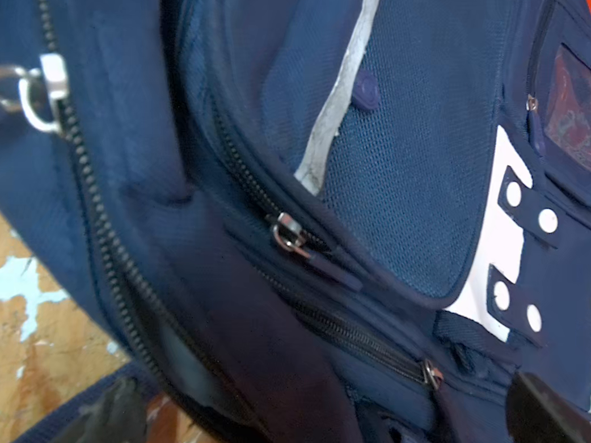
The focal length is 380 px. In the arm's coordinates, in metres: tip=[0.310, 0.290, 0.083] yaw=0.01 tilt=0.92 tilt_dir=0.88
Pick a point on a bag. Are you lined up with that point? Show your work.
Bag: pixel (274, 84)
Where the gripper would land, going straight down: (279, 376)
Error right in the image ≈ -0.006 m
Error up in the image ≈ 0.079 m
Image right, in the arm's axes = (cos(yaw), sin(yaw)) = (cos(0.01), sin(0.01)) = (1.000, 0.010)
Image up, in the arm's axes = (-sin(yaw), cos(yaw)) = (-0.010, 1.000)
Move = error right · image right + error up · image up = -0.006 · (1.000, 0.010) + 0.079 · (-0.010, 1.000) = (-0.007, 0.079) m
Goal = tip + move = (0.310, 0.290) + (-0.007, 0.079) = (0.303, 0.369) m
Length of the move = √((-0.007)² + 0.079²) = 0.079 m
Lined up (within 0.02 m)? 0.079 ≥ 0.02, so no
